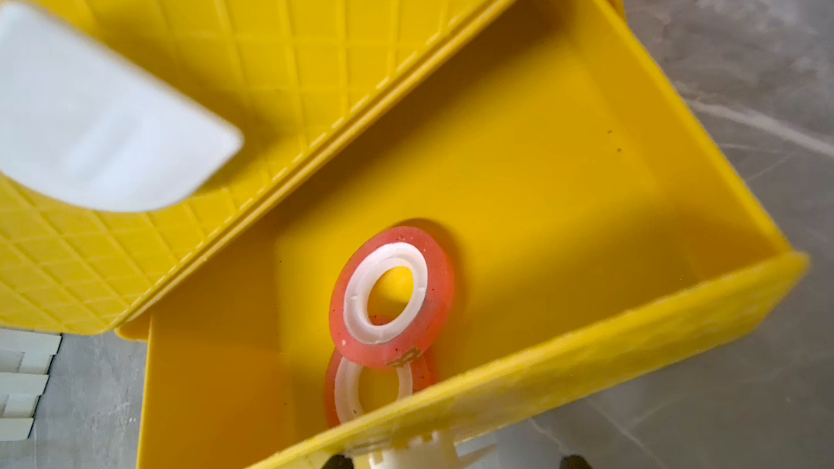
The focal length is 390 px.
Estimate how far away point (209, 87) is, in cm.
8.0
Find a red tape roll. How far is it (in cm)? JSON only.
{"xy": [382, 346], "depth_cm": 14.7}
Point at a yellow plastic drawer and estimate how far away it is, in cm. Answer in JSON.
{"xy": [618, 249], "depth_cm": 12.5}
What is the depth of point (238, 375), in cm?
17.6
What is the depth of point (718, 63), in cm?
12.9
